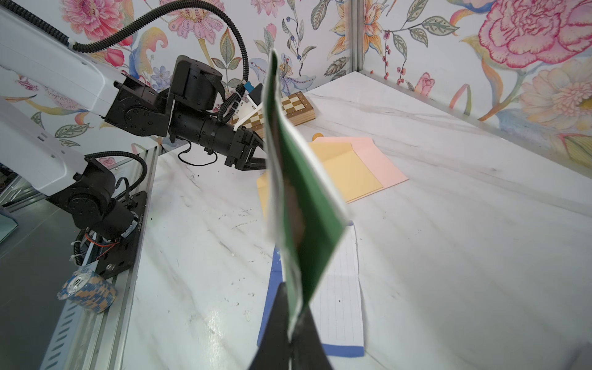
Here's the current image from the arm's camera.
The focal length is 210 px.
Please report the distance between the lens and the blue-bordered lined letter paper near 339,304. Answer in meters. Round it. 0.27 meters.
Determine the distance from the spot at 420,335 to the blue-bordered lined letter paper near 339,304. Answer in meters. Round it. 0.09 meters.
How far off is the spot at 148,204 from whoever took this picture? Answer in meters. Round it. 0.49 meters.
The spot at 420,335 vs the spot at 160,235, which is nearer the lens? The spot at 420,335.
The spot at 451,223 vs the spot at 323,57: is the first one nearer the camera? Yes.
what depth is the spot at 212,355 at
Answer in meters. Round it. 0.26 meters.
